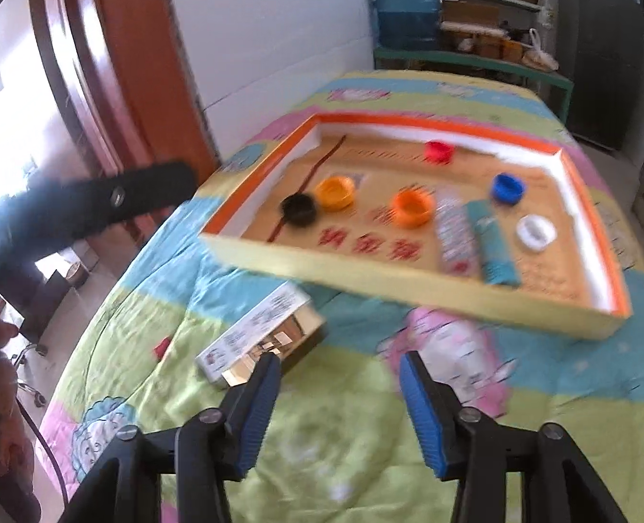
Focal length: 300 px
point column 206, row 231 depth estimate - 0.208 meters
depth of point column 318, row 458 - 0.123 meters
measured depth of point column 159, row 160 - 0.282 meters
